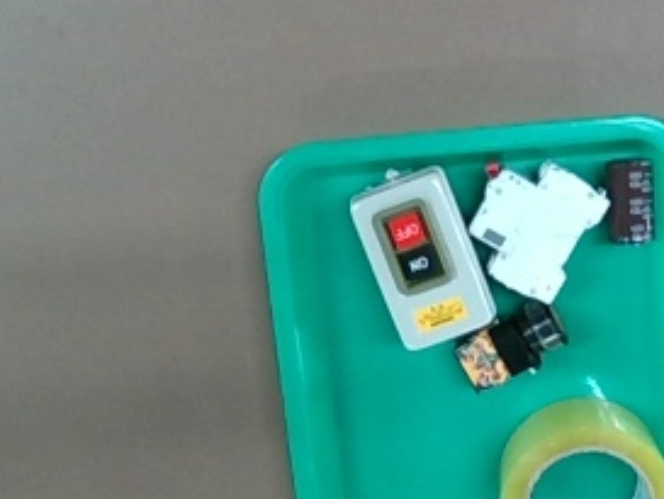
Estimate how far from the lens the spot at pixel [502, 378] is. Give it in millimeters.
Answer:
579
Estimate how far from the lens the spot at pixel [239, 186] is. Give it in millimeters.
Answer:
610
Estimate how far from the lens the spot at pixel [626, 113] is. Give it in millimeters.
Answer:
564
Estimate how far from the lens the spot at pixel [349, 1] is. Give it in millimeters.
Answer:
577
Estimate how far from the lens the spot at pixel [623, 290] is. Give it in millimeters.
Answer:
583
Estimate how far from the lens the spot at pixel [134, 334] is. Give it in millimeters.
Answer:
639
